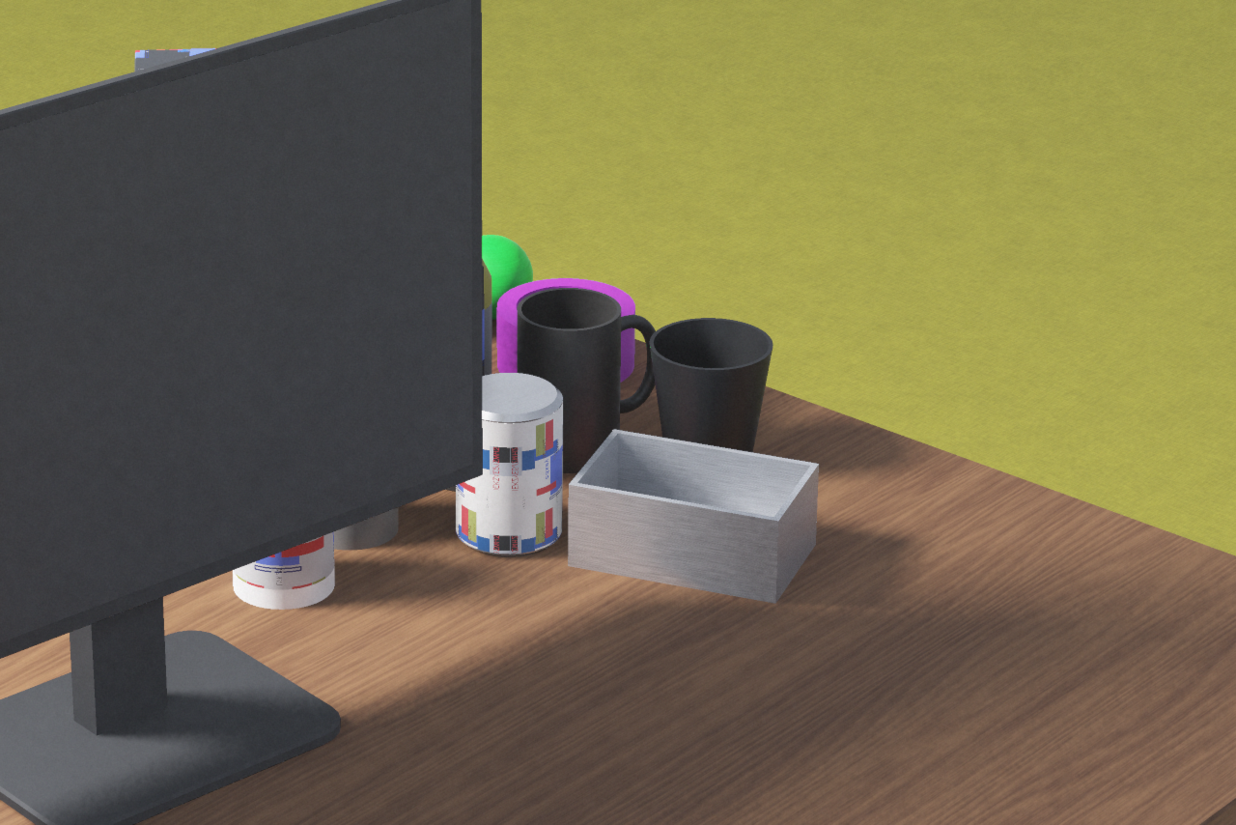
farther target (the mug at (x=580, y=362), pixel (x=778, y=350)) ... pixel (x=778, y=350)
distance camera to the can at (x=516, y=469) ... 9.1 feet
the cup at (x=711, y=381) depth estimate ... 9.4 feet
